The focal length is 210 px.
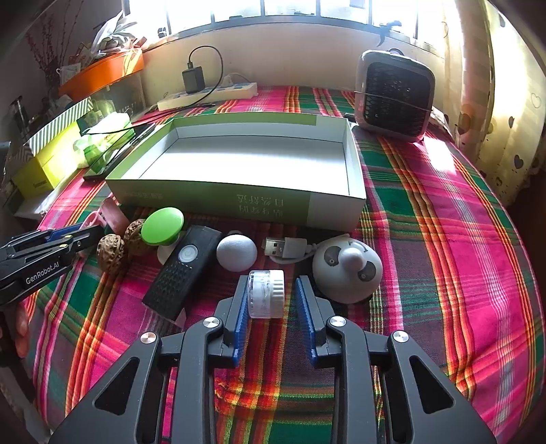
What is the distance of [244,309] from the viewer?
8.8cm

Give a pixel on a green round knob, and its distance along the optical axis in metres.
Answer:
(162, 225), 0.127 metres

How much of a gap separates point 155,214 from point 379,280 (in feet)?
0.514

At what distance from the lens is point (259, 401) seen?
0.271 ft

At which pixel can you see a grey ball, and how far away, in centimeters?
(236, 252), 12.5 centimeters

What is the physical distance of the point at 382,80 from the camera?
0.197 meters

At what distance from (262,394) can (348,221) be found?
0.411ft

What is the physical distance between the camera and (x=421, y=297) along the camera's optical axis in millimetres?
114

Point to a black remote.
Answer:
(184, 266)

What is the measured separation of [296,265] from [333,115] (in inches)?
11.59

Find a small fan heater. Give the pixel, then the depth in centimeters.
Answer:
[393,95], 20.4 centimeters

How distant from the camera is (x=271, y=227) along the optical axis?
15.9cm

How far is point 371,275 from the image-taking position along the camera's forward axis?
111mm

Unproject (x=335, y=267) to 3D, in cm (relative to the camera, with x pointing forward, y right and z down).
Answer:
(11.7, 3.7, 2.2)

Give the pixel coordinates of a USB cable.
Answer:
(286, 247)

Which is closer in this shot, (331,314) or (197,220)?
(331,314)

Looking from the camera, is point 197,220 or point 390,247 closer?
point 390,247

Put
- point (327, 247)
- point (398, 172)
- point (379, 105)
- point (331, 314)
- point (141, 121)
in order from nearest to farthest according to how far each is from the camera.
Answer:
point (331, 314), point (327, 247), point (398, 172), point (379, 105), point (141, 121)

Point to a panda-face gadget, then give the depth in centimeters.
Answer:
(347, 269), 11.3 centimeters

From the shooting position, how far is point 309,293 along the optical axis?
9.7cm

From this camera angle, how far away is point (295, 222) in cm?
15.6

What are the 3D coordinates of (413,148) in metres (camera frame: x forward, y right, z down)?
(0.246, 0.214, -0.122)

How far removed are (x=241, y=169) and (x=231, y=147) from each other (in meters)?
0.052
